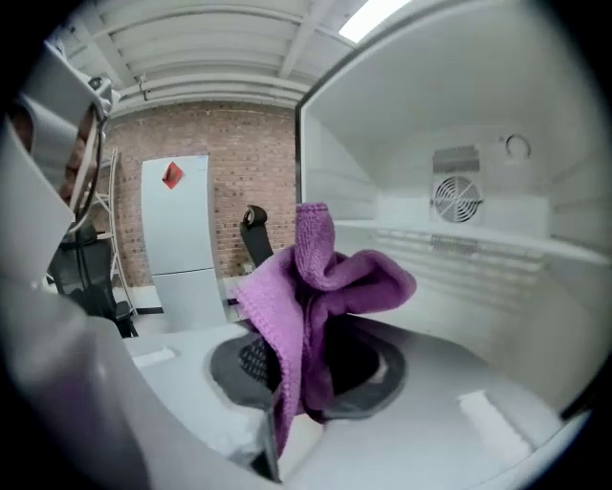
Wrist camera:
- Is the surface at column 333, row 210 more distant from the camera than 500 millimetres?
- no
- How far is the surface at column 224, row 301 from me, looking through this camera? Roughly is fine. Spell it out.
- one thousand one hundred seventeen millimetres
- Is the surface at column 212, row 183 less than 750 millimetres out from the lens?
- no
- Depth estimate for the surface at column 242, row 184, please. Roughly is fine. Spell it out.
- one thousand three hundred ninety-nine millimetres
- Find the distance between the surface at column 229, row 303 and the camera. Roughly is fine. Spell it out.
- one thousand four hundred two millimetres
- Determine the distance from the surface at column 242, row 184 to the surface at column 229, row 303. Roughly is fine. Spell it out.
- one thousand three hundred twenty-one millimetres
- Which is the closer of the two, the surface at column 286, row 348 or the surface at column 207, row 203?
- the surface at column 286, row 348
- Could you work out the distance between the surface at column 212, row 183 and the surface at column 224, row 301? Roughly is fine. Spell it out.
- one thousand ninety-nine millimetres
